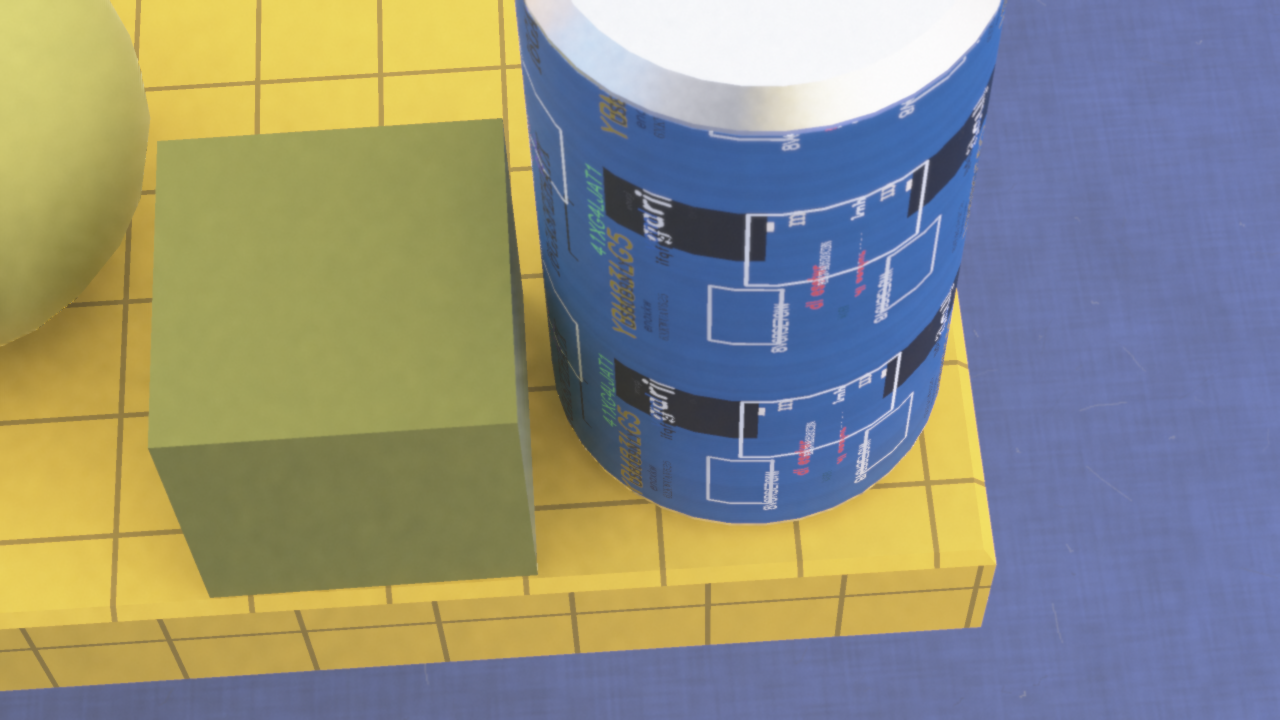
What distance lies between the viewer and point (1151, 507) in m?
1.135

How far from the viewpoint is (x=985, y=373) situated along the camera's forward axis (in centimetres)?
116.9

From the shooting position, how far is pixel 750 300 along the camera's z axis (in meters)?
0.351

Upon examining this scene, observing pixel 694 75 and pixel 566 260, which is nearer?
pixel 694 75

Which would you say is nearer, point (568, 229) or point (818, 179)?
point (818, 179)

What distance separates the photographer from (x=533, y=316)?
439 millimetres

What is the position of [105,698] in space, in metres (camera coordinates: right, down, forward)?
(-0.232, 0.147, 1.100)

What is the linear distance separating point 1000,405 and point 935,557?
75.4 cm

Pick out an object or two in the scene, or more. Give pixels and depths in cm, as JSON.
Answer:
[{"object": "cube", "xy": [342, 358], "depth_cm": 37.4}]

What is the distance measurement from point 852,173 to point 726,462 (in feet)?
0.263

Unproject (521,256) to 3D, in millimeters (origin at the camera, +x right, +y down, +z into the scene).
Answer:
(-21, -18, 445)

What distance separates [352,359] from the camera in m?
0.374

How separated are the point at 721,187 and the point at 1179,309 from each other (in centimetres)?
89.0

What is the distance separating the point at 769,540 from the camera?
0.418m

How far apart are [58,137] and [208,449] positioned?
60mm

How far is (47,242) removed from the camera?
39.8 cm

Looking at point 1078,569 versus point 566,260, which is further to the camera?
point 1078,569

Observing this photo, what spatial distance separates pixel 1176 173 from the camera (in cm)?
122.1
